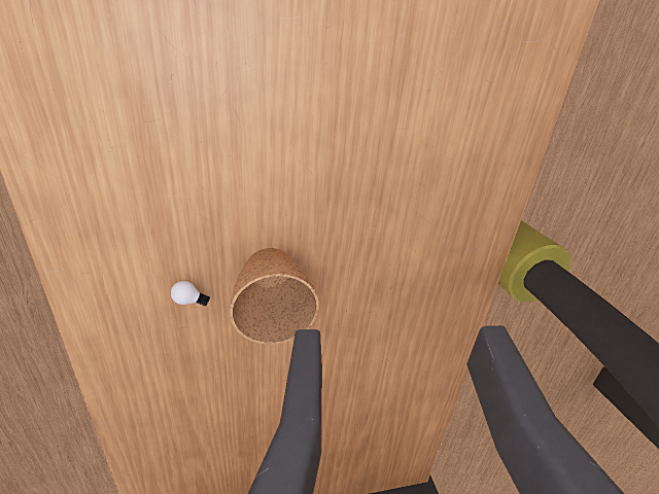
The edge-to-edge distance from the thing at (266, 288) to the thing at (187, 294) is 3.8 centimeters.
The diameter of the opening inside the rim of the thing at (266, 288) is 7.8 centimeters.
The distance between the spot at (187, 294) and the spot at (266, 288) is 8.4 centimeters.
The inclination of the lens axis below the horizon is 58°.
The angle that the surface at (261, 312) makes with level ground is 77°.
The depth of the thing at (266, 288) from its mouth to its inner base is 7.3 centimeters.
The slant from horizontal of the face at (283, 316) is 79°.
